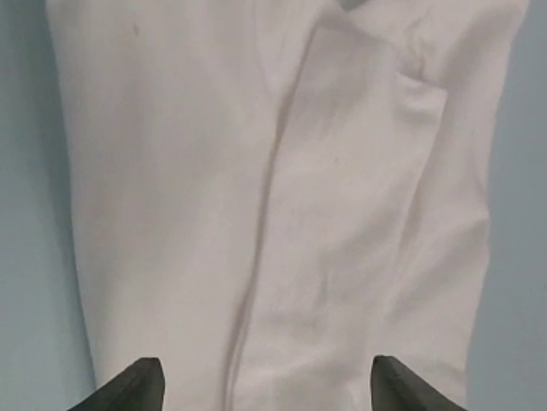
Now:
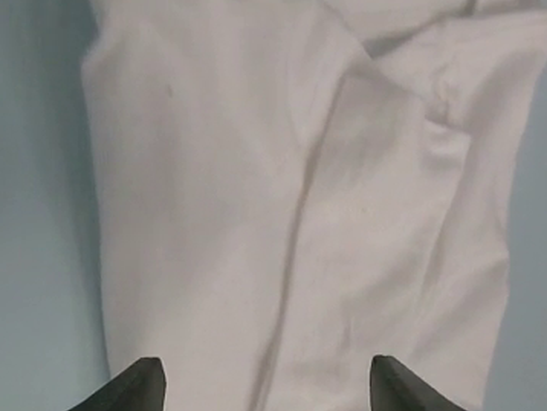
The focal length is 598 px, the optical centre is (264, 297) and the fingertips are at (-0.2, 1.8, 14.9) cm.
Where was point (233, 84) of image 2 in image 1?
[201, 28]
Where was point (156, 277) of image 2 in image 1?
[129, 228]
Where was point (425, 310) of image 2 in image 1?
[404, 268]
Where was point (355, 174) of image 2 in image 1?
[327, 124]
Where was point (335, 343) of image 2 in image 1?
[312, 296]
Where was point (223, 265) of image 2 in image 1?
[197, 214]
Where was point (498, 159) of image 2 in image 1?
[476, 118]
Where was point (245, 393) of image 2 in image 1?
[221, 342]
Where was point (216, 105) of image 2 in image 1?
[185, 49]
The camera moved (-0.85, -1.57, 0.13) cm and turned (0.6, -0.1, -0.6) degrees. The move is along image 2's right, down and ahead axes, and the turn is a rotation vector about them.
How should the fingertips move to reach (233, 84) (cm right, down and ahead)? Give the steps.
In image 1: (201, 28)
Lens distortion: small
Corrected for the turn = (201, 28) rotated by (-0.6, 0.1, 0.6) degrees = (205, 35)
Shift in y = 35 − 84 = -49 px
Pixels from centre = 35 − 297 = -262 px
Depth = (focal length × move down − pixels from centre × move ahead) / shift = (598 × (-1.57) − (-262) × 0.13) / (-49) = (-938.86 − (-34.06)) / (-49) = -904.8 / (-49) = 18.5 cm
Right of the camera = (x − centre x) × depth / focal length = (233 − 264) × 18.5 / 598 = -1.0 cm
Down from the camera = (y − centre y) × depth / focal length = (84 − 297) × 18.5 / 598 = -6.6 cm
From the fingertips = (right, down, depth) − fingertips = (-1.0, -6.6, 18.5) − (-0.2, 1.8, 14.9) = (-0.8, -8.4, 3.6) cm
Between the fingers? no
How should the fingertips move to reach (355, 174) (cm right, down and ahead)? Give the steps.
In image 1: (327, 124)
Lens distortion: small
Corrected for the turn = (327, 124) rotated by (-0.6, 0.1, 0.6) degrees = (330, 131)
Shift in y = 131 − 174 = -43 px
Pixels from centre = 131 − 297 = -166 px
Depth = (focal length × move down − pixels from centre × move ahead) / shift = (598 × (-1.57) − (-166) × 0.13) / (-43) = (-938.86 − (-21.58)) / (-43) = -917.28 / (-43) = 21.3 cm
Right of the camera = (x − centre x) × depth / focal length = (355 − 264) × 21.3 / 598 = 3.2 cm
Down from the camera = (y − centre y) × depth / focal length = (174 − 297) × 21.3 / 598 = -4.4 cm
From the fingertips = (right, down, depth) − fingertips = (3.2, -4.4, 21.3) − (-0.2, 1.8, 14.9) = (3.4, -6.2, 6.4) cm
Between the fingers? no
